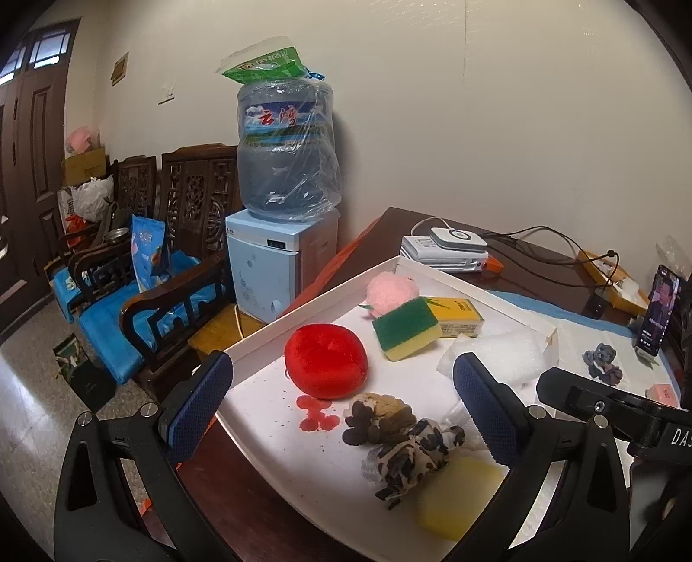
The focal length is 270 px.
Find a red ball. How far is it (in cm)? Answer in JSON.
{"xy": [325, 358], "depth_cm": 19.5}
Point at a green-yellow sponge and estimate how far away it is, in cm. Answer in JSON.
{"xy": [405, 330], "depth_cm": 24.2}
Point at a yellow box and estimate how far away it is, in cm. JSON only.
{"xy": [457, 317], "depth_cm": 27.5}
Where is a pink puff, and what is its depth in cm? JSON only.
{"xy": [390, 289], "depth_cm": 28.9}
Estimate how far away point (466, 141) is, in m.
0.607
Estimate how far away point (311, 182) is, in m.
0.640
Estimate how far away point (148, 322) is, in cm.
61.0
